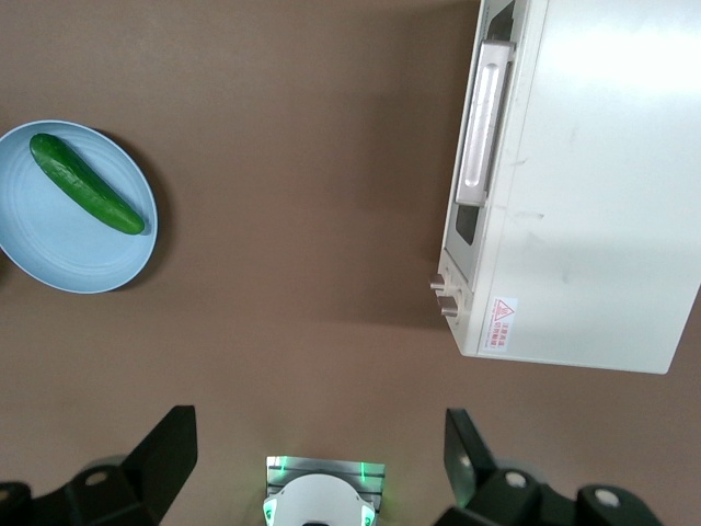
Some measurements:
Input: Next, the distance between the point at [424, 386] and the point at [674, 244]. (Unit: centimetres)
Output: Close to 39.2 centimetres.
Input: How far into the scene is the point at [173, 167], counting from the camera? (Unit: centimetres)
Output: The depth is 54.6 centimetres.
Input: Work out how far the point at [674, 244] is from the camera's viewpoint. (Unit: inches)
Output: Its depth is about 14.3 inches.
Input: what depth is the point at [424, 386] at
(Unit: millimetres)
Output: Maybe 650 millimetres.
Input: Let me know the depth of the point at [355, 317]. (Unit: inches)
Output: 24.2 inches.
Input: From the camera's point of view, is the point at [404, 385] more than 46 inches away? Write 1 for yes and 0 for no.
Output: 0
